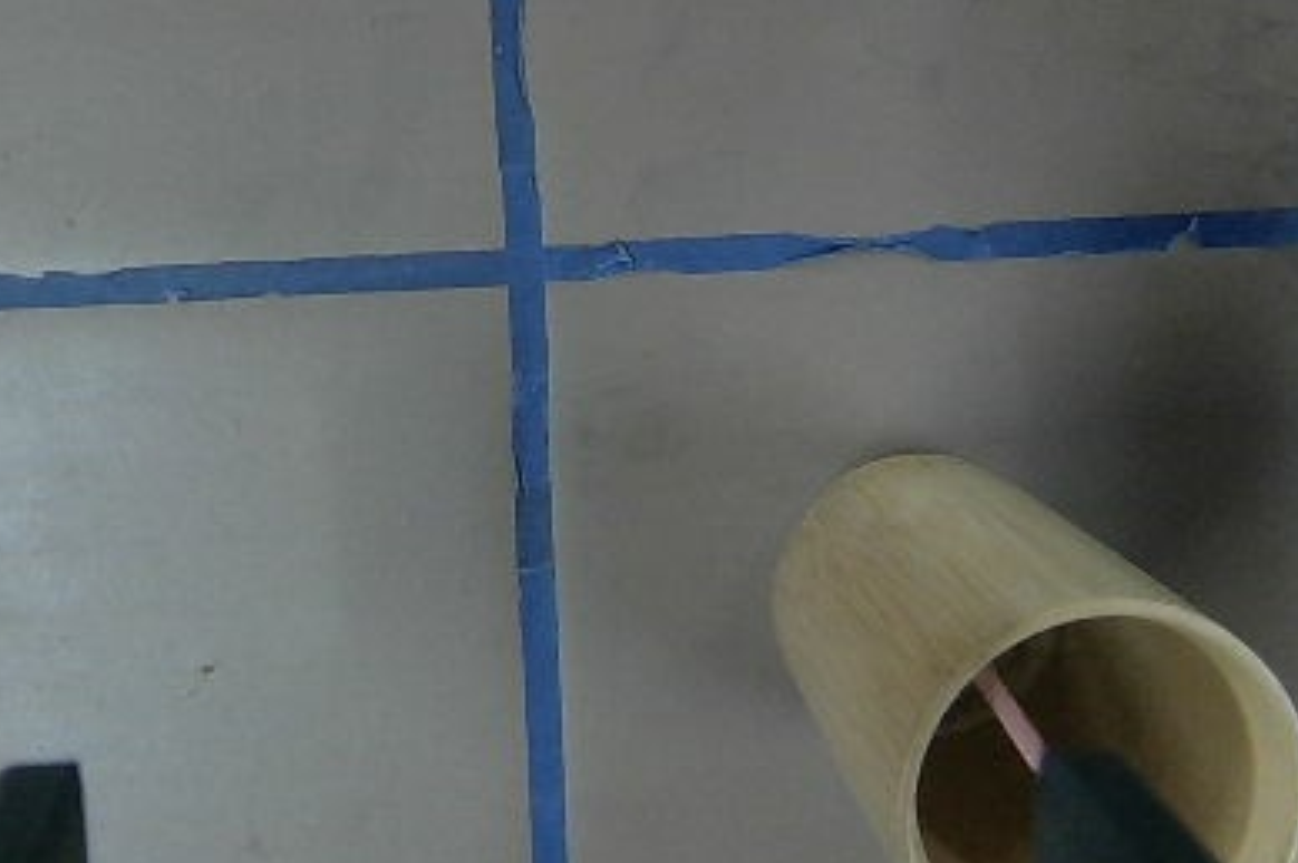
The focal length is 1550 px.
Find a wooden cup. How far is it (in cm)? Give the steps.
Pixel: (931, 573)
Edge pixels: (861, 800), (1199, 615)
Size in pixels = sqrt((1199 - 861)^2 + (800 - 615)^2) = 385 px
Real size ≈ 7.7 cm
Distance = focal length * real size / size in pixels = 1550 * 7.7 / 385 = 31.0 cm
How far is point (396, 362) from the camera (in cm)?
42.2
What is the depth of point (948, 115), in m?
0.41
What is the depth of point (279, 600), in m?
0.43
